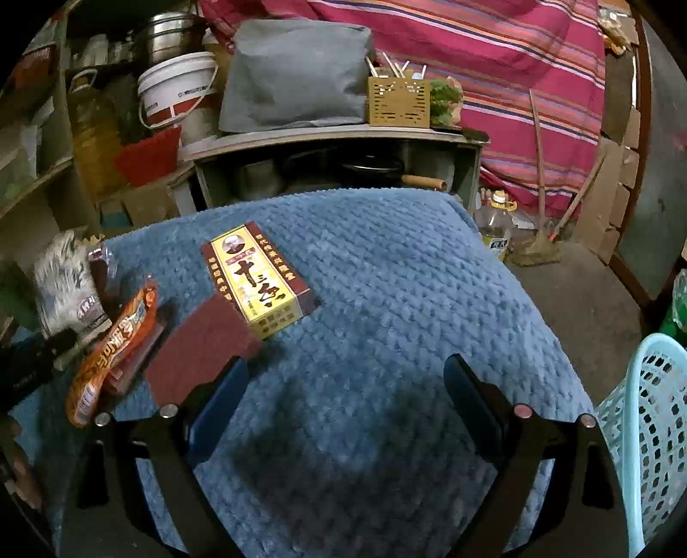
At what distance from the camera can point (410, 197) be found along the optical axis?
312 millimetres

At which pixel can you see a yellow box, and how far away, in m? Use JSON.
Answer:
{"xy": [261, 283], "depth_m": 0.186}

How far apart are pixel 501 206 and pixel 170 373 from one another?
1.014 m

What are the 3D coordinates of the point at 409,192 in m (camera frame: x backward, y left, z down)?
(-0.326, -0.085, -0.117)

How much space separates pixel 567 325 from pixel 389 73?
104.3cm

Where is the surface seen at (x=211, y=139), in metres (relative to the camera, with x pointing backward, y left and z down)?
(-0.721, 0.454, -0.485)

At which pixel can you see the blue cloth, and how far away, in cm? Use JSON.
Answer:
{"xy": [386, 274], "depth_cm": 21.1}

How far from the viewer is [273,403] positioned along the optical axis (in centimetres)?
13.7

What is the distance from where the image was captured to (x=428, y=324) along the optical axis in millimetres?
169

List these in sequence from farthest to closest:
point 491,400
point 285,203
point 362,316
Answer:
point 285,203 > point 362,316 > point 491,400

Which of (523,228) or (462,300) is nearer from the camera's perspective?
(462,300)

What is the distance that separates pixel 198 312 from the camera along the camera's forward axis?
156 mm

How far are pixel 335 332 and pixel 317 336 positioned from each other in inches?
0.49

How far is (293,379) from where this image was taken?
0.487 ft

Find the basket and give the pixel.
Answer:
(644, 420)

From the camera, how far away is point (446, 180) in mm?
650

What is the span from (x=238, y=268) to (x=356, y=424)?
14.5 centimetres

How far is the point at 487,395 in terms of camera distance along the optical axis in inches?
2.97

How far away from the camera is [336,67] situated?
1.611 ft

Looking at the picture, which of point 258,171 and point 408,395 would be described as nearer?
point 408,395
